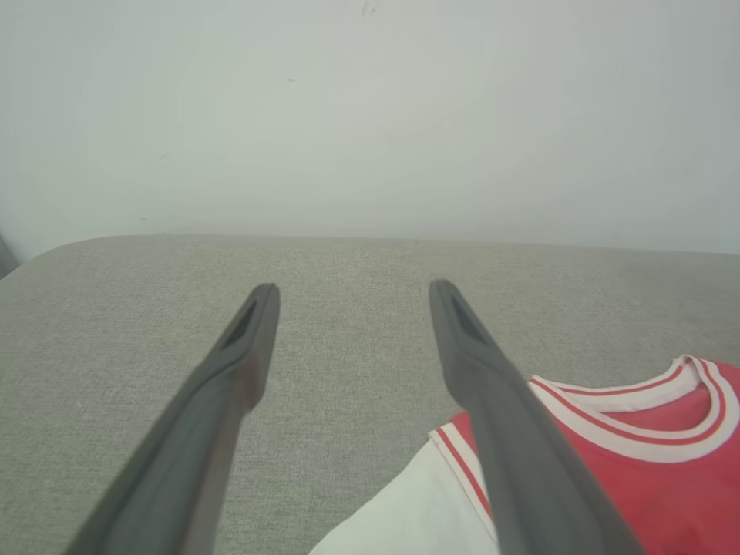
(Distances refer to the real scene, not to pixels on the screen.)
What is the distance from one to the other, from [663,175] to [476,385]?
74.3 cm

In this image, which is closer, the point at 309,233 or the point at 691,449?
the point at 691,449

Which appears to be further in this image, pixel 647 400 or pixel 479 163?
pixel 479 163

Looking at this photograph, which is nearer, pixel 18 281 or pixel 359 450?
pixel 359 450

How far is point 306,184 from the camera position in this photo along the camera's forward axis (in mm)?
615

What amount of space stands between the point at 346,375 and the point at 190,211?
0.50m

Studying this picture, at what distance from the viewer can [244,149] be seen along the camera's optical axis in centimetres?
58.3

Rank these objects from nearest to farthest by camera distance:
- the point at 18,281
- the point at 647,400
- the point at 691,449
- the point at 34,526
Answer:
the point at 34,526 < the point at 691,449 < the point at 647,400 < the point at 18,281

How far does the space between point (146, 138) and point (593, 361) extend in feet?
2.16

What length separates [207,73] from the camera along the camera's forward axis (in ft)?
1.72

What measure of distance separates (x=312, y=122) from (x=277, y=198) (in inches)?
5.46

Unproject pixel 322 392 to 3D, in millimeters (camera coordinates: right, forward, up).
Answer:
(-34, 269, -81)

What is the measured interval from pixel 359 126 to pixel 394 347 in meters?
0.39

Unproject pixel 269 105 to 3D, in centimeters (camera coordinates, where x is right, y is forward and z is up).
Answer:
(-14.9, 54.7, 25.5)

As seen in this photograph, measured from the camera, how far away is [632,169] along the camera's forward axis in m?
0.61

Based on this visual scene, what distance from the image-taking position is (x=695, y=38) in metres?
0.50

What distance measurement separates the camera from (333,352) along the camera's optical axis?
0.30 metres

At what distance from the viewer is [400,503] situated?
21.2 cm

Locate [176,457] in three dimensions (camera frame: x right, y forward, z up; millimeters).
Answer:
(-30, 59, -28)

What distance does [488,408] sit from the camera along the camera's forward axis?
0.07 meters

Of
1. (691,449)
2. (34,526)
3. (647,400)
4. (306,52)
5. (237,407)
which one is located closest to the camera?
(237,407)

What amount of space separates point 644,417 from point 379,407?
18.3cm

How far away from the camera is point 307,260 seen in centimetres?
42.3
